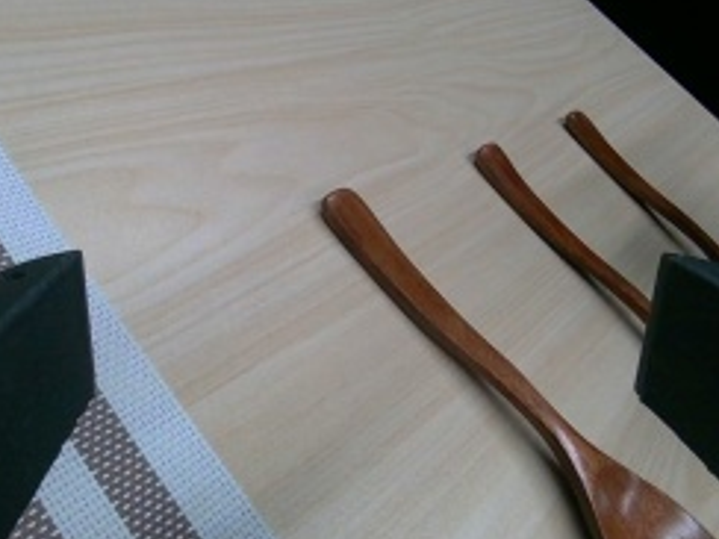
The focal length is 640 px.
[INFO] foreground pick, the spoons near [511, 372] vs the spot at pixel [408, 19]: spoons near [511, 372]
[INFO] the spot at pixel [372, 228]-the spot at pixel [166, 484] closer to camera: spot at pixel [166, 484]
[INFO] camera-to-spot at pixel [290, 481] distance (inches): 6.2
